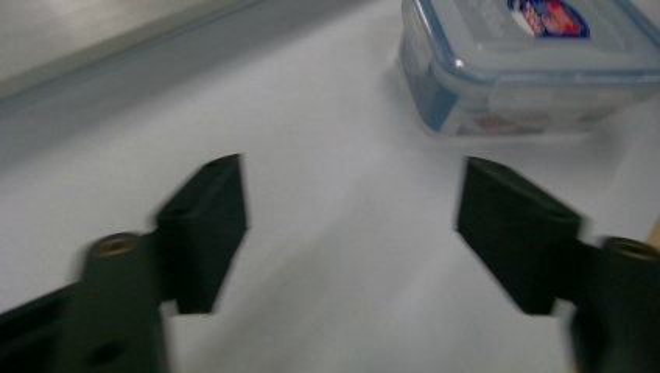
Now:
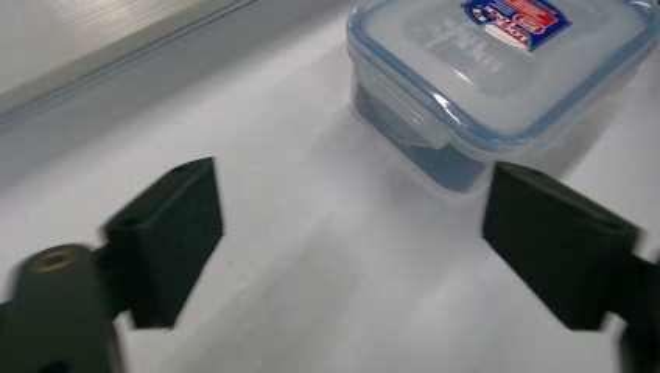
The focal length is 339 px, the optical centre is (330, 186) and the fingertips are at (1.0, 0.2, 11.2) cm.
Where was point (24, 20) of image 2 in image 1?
[20, 15]
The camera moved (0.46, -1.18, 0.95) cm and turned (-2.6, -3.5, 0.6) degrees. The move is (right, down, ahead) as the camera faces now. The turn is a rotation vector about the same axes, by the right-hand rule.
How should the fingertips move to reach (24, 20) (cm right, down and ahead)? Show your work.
Match in image 1: (20, 15)
Lens distortion: small
With the camera's turn undone = (20, 15) rotated by (2.6, 3.5, -0.6) degrees = (48, 8)
Shift in x = 48 - 24 = 24 px
Pixels from centre = 48 - 330 = -282 px
Depth = (focal length × move right - pixels from centre × move ahead) / shift = (339 × 0.46 - (-282) × 0.95) / 24 = (155.94 - (-267.9)) / 24 = 423.84 / 24 = 17.7 cm
Right of the camera = (x - centre x) × depth / focal length = (24 - 330) × 17.7 / 339 = -16.0 cm
Down from the camera = (y - centre y) × depth / focal length = (20 - 186) × 17.7 / 339 = -8.7 cm
Offset = (right, down, depth) - fingertips = (-16.0, -8.7, 17.7) - (1.0, 0.2, 11.2) = (-17.0, -8.9, 6.5) cm
Between the fingers? no
